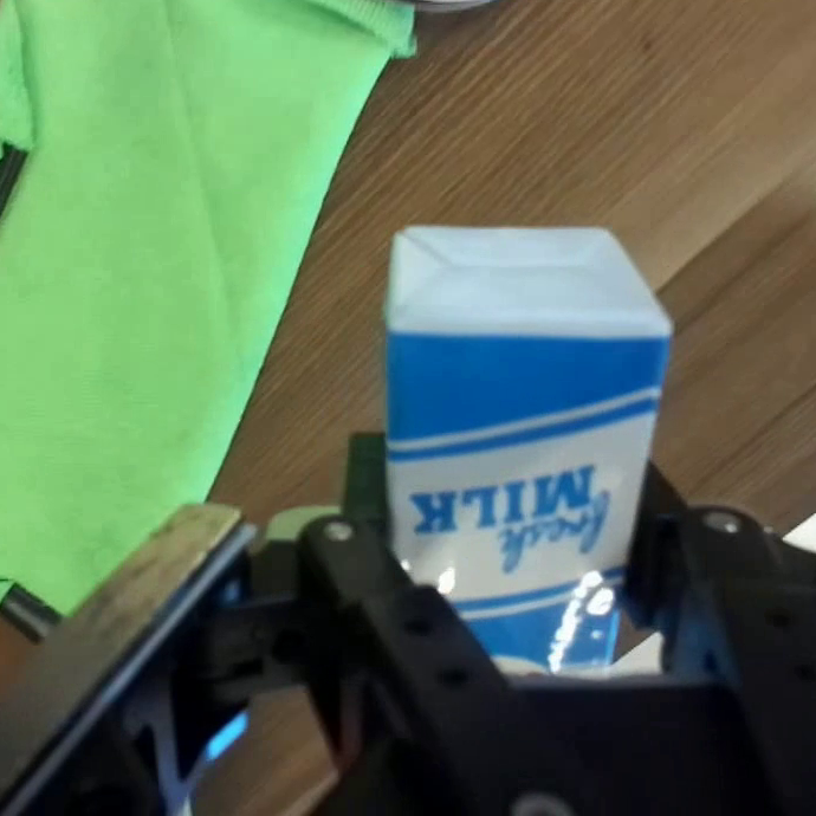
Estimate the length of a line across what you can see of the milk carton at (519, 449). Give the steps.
True size ≈ 3.9 cm
Edges: (387, 448), (651, 450)
Size in the image = √((651 − 387)² + (450 − 448)²) = 264 px
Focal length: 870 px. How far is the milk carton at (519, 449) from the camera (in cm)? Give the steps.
Depth = focal length × true size ÷ size in the image = 870 × 3.9 ÷ 264 = 12.9 cm
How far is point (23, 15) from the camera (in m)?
0.29
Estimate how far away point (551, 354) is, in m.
0.12
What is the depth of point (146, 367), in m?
0.35
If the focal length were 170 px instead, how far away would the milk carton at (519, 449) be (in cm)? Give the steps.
Depth = focal length × true size ÷ size in the image = 170 × 3.9 ÷ 264 = 2.5 cm
